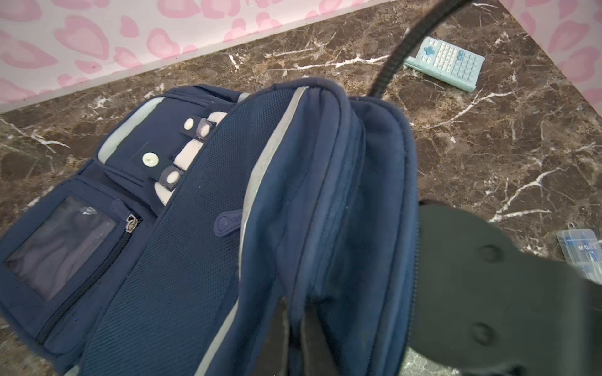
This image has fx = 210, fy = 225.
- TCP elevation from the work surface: 233 millimeters
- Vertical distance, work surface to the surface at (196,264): 178 millimeters
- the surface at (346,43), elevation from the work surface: 0 millimeters
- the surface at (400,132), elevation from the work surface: 257 millimeters
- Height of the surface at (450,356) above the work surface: 256 millimeters
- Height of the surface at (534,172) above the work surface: 0 millimeters
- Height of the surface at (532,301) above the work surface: 264 millimeters
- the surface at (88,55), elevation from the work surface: 27 millimeters
